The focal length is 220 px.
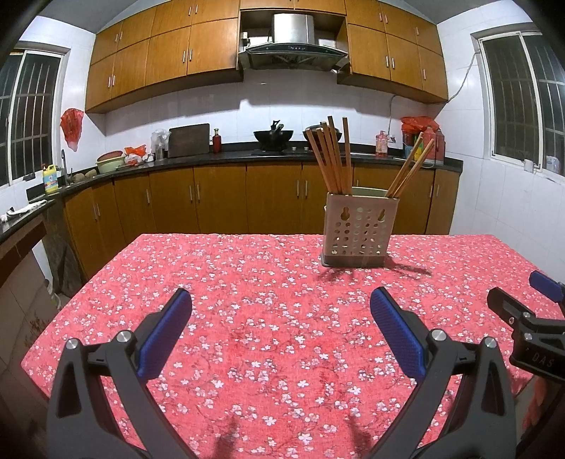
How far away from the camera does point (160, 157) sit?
1.740 m

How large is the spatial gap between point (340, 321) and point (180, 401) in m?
0.228

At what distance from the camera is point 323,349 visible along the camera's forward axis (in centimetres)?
23.2

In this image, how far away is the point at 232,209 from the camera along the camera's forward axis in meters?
1.503

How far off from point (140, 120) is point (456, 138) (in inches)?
123.67

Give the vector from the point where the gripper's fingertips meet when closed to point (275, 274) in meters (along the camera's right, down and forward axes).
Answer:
(-0.011, 0.045, 0.253)

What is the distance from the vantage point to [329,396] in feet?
0.557

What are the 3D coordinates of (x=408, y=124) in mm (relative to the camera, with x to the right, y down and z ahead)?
(1264, -1055, 1713)

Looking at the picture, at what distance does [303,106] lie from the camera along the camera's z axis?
175.0 centimetres

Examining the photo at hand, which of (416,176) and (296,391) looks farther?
(416,176)

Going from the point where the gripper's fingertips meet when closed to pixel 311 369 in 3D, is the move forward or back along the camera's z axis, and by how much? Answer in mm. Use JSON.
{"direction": "forward", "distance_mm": 74}

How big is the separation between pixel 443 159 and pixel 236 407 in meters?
2.391

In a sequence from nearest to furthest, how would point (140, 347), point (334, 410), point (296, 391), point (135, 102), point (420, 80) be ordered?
1. point (140, 347)
2. point (334, 410)
3. point (296, 391)
4. point (420, 80)
5. point (135, 102)

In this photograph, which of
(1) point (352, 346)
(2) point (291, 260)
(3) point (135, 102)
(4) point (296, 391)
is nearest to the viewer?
(4) point (296, 391)

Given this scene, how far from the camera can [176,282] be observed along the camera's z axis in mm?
347

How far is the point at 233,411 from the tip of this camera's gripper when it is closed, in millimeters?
150

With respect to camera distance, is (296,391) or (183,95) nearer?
(296,391)

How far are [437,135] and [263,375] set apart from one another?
7.493 ft

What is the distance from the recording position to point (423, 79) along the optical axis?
1.315m

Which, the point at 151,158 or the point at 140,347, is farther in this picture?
the point at 151,158

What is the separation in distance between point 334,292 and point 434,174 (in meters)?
1.762

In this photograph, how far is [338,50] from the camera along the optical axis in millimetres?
1186

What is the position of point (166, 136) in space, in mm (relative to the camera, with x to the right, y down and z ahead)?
(-1074, -879, 1681)

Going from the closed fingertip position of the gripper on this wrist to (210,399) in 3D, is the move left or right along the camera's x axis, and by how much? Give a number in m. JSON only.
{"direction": "left", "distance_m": 0.072}

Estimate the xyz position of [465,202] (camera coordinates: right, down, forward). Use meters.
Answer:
(1.683, -0.259, 1.445)

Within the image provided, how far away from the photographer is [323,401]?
165 millimetres

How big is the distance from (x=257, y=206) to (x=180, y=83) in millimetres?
1315
